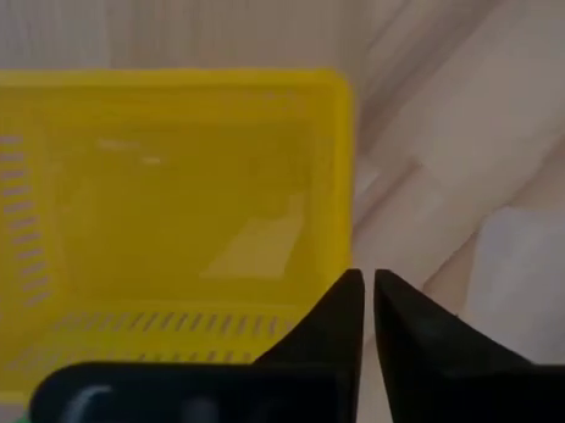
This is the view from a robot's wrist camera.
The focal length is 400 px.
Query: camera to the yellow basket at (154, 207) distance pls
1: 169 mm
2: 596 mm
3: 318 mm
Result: 3: 318 mm
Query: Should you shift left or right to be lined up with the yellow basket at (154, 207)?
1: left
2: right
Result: 1: left
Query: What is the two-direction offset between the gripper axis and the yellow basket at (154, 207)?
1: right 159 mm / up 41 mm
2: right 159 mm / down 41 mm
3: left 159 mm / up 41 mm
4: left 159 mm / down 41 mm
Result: 4: left 159 mm / down 41 mm
